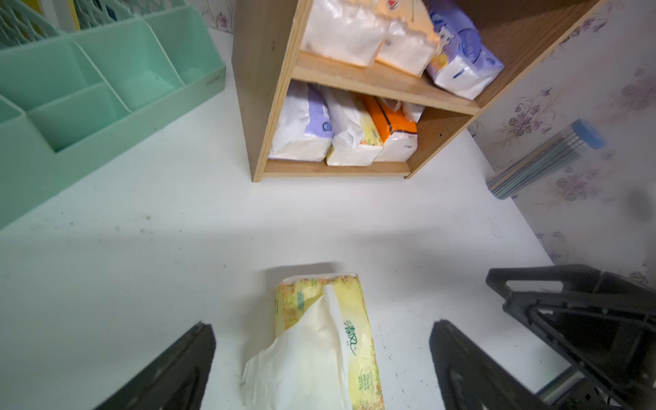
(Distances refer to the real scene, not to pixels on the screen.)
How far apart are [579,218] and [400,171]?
519 millimetres

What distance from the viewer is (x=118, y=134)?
0.262 metres

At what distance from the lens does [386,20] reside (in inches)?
8.69

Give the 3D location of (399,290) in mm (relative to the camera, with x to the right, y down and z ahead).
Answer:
(115, 126, 349)

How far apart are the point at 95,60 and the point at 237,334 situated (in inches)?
12.79

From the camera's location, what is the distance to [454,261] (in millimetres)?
426

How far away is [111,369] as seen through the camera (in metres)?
0.197

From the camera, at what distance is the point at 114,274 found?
0.744 feet

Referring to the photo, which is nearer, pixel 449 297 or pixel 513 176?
pixel 449 297

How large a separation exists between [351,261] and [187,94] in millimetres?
325

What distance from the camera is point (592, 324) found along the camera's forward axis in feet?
0.535

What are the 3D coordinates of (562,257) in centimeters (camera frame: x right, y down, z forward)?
(63.3, 13.6, 60.8)

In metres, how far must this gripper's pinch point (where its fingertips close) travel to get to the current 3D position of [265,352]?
0.151

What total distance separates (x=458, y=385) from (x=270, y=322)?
220 millimetres

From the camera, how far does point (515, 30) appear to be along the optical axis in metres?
0.304

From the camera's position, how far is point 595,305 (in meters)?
0.167

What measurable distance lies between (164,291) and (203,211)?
92 millimetres

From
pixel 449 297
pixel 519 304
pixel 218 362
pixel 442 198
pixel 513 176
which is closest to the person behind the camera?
pixel 519 304

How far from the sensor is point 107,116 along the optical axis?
27.2cm

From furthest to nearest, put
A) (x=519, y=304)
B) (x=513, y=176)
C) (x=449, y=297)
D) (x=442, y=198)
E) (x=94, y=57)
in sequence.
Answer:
(x=513, y=176)
(x=442, y=198)
(x=449, y=297)
(x=94, y=57)
(x=519, y=304)

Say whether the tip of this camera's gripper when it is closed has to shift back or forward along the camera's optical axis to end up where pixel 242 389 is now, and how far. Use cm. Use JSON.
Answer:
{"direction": "forward", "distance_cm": 12.8}

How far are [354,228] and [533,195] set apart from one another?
63.0 cm

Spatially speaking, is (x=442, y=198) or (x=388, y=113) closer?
(x=388, y=113)

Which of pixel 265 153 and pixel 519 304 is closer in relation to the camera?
pixel 519 304

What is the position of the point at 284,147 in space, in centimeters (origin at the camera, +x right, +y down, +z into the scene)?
(-5.6, -7.1, 32.1)

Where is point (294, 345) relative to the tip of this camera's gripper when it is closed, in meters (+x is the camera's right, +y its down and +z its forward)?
(-0.027, 0.070, 0.112)

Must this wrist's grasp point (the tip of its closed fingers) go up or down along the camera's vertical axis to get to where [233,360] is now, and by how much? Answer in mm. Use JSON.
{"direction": "down", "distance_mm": 99}
